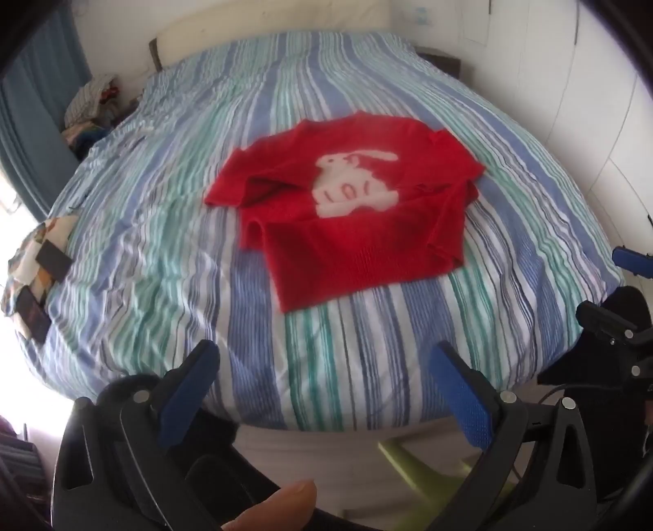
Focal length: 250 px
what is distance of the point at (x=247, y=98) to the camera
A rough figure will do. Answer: Around 56 cm.
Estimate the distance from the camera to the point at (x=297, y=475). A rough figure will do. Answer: It's about 52 cm away.
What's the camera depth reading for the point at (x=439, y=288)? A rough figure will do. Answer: Somewhere near 28 cm.
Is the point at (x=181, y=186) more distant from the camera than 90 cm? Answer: Nope
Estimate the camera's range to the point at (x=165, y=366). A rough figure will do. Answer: It's about 21 cm away.
